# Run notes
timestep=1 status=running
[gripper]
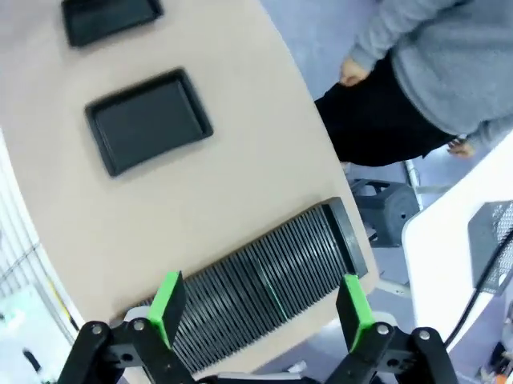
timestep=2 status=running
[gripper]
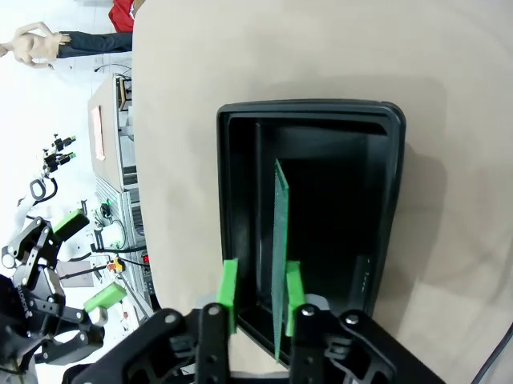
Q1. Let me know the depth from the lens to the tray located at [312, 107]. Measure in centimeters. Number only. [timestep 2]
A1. 14.2

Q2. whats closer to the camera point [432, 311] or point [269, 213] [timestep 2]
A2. point [432, 311]

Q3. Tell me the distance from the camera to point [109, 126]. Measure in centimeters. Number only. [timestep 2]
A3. 132.8

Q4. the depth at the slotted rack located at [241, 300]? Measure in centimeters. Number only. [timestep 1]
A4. 50.4

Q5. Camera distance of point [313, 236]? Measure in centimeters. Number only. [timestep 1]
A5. 55.2

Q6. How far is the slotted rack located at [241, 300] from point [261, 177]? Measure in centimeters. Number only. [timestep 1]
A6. 23.3

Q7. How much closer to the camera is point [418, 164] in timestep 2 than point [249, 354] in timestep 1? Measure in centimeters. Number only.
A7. 39.6

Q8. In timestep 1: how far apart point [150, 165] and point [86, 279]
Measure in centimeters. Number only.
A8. 23.5

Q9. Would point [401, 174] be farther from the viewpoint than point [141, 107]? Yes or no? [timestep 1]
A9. yes

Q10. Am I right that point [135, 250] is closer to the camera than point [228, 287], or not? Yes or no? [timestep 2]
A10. no

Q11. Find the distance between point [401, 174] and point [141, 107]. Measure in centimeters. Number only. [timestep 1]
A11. 188.1

